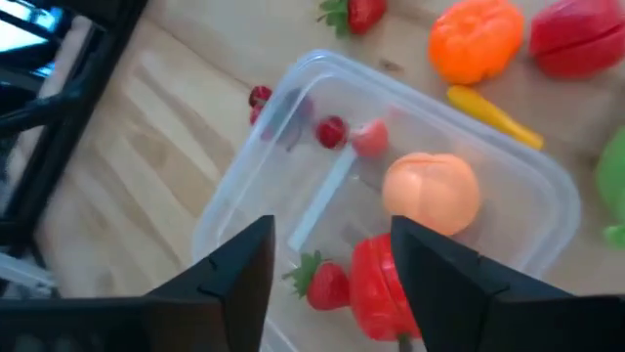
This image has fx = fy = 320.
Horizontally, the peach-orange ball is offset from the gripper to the right.
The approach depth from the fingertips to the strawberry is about 7.7 cm.
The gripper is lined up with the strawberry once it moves 0.0 cm left and 8.7 cm down.
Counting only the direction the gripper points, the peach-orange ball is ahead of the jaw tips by 6.1 cm.
